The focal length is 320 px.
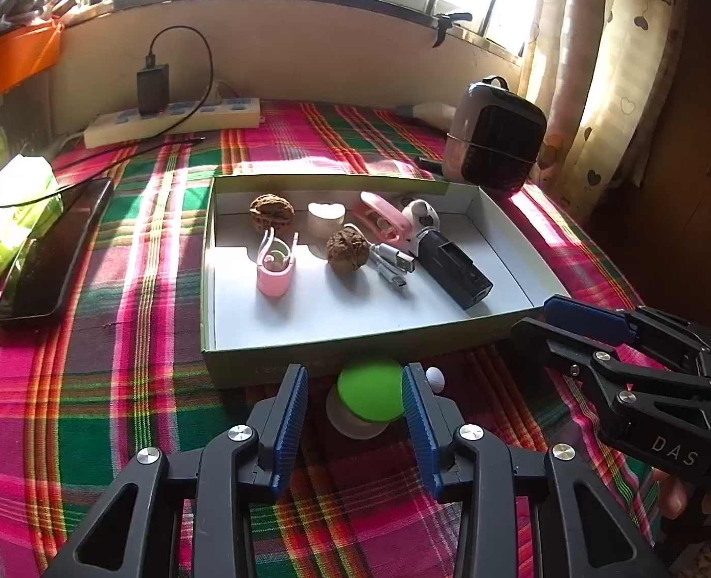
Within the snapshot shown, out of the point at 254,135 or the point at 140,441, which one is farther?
the point at 254,135

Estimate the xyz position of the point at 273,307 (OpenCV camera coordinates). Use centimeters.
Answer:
(-4.8, 1.1, 18.0)

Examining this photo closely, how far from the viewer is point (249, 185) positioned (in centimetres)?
21.6

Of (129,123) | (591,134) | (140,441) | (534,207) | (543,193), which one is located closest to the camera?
(140,441)

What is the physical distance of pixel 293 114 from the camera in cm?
42.6

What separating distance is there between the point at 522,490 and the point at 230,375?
0.123 meters

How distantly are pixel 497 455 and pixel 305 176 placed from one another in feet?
0.710

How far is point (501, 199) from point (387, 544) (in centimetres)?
39.0

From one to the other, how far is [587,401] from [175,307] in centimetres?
29.3

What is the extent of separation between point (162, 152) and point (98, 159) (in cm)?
9.2

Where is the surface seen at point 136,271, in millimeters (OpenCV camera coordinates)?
(-149, -13, 177)

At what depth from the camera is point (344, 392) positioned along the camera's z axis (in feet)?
0.410

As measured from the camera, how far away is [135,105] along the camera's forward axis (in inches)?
13.87

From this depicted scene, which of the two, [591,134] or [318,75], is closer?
[318,75]

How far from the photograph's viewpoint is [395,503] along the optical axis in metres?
0.121

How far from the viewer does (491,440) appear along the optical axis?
72 mm

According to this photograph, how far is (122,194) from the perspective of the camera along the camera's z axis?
22.2cm

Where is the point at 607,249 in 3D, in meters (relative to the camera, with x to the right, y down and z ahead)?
(0.847, -0.135, 0.805)

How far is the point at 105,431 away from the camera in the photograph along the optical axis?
10.7cm

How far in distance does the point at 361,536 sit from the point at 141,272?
20.3 centimetres

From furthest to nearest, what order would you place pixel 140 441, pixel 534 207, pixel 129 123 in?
pixel 534 207
pixel 129 123
pixel 140 441

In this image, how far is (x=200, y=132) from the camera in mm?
330

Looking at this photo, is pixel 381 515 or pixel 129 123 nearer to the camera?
pixel 381 515
